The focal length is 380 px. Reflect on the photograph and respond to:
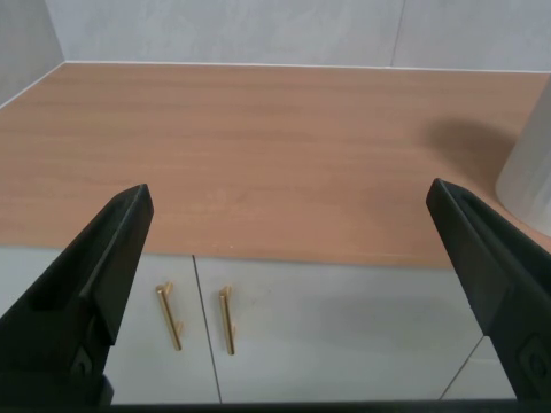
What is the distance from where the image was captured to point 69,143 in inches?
23.31

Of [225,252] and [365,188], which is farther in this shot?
[365,188]

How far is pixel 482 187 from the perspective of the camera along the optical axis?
0.52 m

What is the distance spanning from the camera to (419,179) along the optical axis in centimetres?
53.4

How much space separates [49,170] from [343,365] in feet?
1.82

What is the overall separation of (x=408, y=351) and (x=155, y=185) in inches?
17.96

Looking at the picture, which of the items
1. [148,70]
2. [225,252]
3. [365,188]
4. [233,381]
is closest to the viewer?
[225,252]

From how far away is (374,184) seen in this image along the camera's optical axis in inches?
20.62

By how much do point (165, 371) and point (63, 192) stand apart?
382mm

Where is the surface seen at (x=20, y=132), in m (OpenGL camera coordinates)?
(-0.433, 0.126, -0.620)

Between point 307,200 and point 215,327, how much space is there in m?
0.24

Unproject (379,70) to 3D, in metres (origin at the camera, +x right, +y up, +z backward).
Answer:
(0.240, 0.316, -0.882)

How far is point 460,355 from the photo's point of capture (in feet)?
1.94

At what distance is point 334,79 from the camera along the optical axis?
82.4cm

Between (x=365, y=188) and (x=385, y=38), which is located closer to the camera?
(x=365, y=188)

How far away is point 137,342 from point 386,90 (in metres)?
0.68

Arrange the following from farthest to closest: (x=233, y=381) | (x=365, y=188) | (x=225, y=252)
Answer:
(x=233, y=381) → (x=365, y=188) → (x=225, y=252)

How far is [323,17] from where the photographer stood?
0.82 m

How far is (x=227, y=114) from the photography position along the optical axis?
68.1cm

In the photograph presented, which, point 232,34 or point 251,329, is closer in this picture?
point 251,329

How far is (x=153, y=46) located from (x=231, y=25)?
0.19m

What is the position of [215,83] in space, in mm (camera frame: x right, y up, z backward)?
(-129, 263, -799)

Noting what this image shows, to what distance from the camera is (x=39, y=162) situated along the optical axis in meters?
0.55
